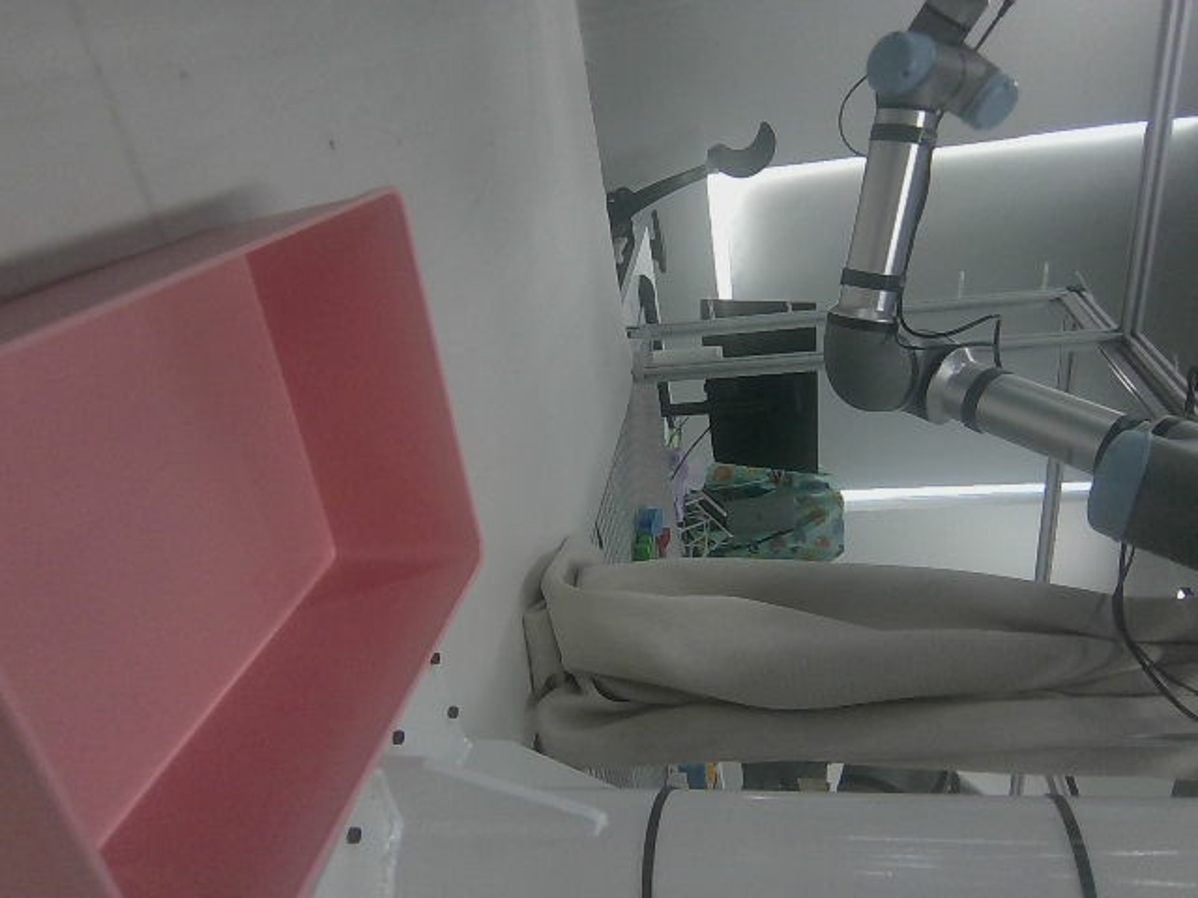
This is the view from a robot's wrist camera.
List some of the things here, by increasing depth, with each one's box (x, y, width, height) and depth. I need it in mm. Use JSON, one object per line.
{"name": "pink plastic box", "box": [0, 191, 479, 707], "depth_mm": 477}
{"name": "beige cloth", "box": [524, 541, 674, 237], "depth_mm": 915}

